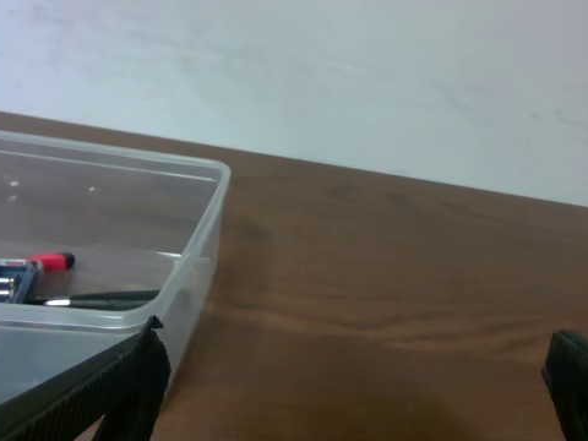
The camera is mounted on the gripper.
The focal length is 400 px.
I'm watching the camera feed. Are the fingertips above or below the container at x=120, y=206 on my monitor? Below.
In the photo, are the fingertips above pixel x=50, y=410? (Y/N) Y.
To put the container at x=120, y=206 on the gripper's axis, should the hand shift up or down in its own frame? Down.
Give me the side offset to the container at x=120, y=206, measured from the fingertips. Left 20.6 centimeters.
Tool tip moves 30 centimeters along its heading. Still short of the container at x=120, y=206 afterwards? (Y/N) N.
